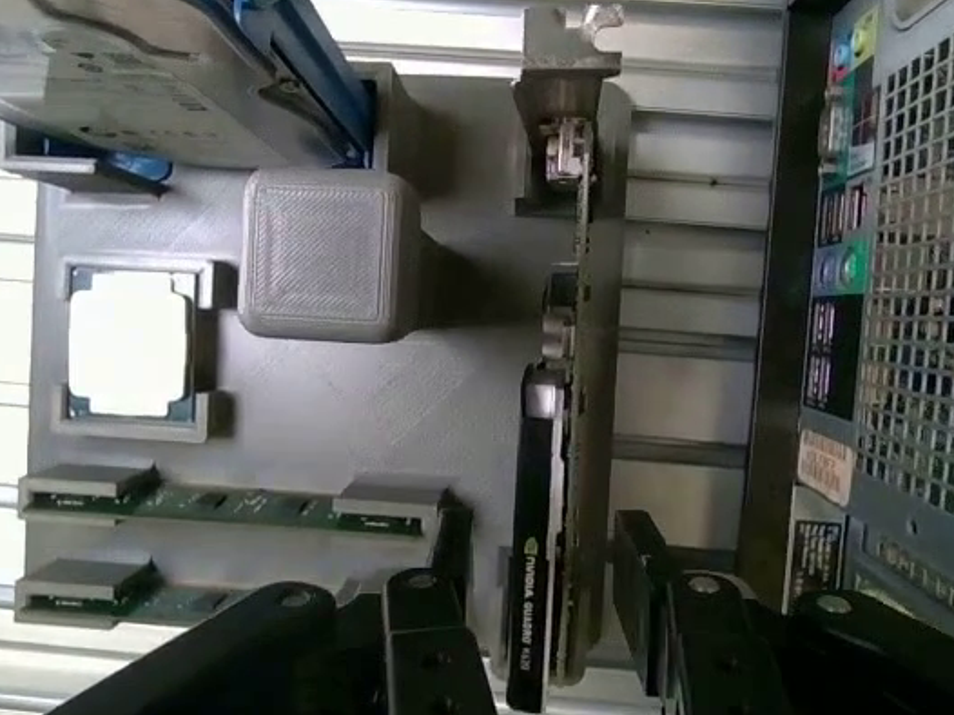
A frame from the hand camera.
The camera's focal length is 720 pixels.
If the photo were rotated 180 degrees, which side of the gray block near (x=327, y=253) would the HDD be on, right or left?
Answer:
right
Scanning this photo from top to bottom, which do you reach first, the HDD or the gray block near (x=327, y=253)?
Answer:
the HDD
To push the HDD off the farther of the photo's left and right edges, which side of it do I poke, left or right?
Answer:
left
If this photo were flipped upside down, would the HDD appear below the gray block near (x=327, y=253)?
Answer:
yes
